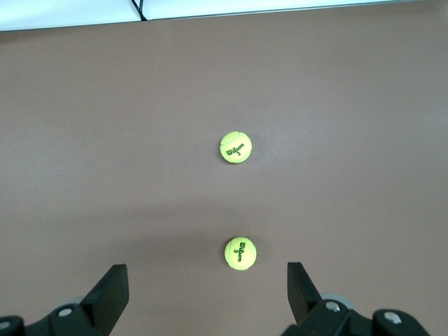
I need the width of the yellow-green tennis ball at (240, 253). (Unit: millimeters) Roughly 66 mm.
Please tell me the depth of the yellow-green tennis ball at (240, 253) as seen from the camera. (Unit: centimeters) It's roughly 56.2 cm from the lens.
